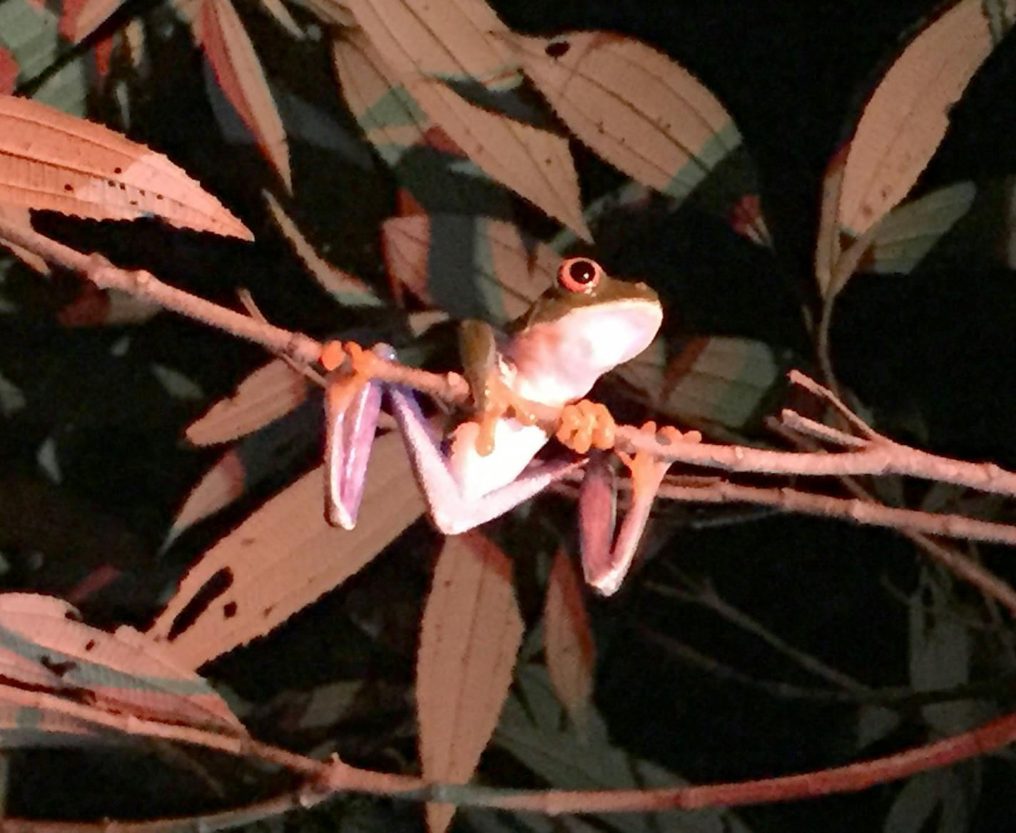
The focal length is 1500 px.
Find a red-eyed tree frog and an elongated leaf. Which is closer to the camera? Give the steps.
Red-eyed tree frog: pixel (512, 440), depth: about 21.2 cm
Elongated leaf: pixel (285, 560), depth: about 25.8 cm
Comparison: 21.2 < 25.8
Answer: red-eyed tree frog
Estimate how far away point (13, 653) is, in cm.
24.7
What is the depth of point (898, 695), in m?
0.313
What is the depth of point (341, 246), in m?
0.271
